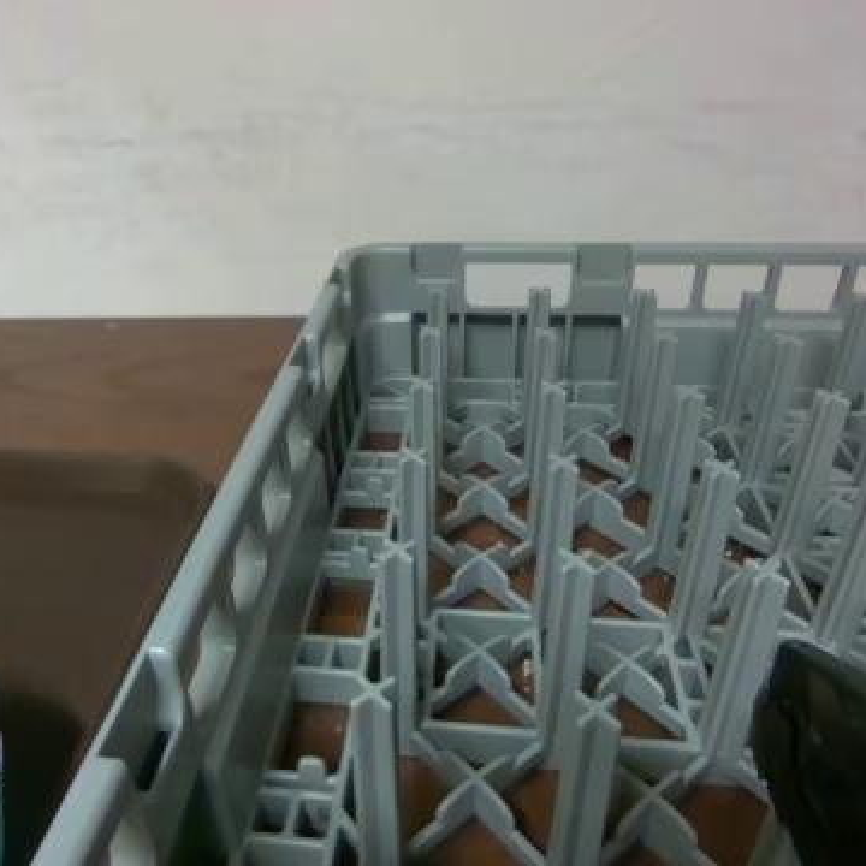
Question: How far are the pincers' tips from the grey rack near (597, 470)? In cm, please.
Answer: 33.8 cm

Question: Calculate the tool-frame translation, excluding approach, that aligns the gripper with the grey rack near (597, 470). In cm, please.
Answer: Right: 12.1 cm, then down: 11.8 cm

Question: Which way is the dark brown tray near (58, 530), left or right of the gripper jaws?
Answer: Left

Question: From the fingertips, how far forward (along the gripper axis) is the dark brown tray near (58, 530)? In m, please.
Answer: 0.265 m

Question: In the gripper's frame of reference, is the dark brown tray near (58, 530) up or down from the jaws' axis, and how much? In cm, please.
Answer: Down: 13.9 cm

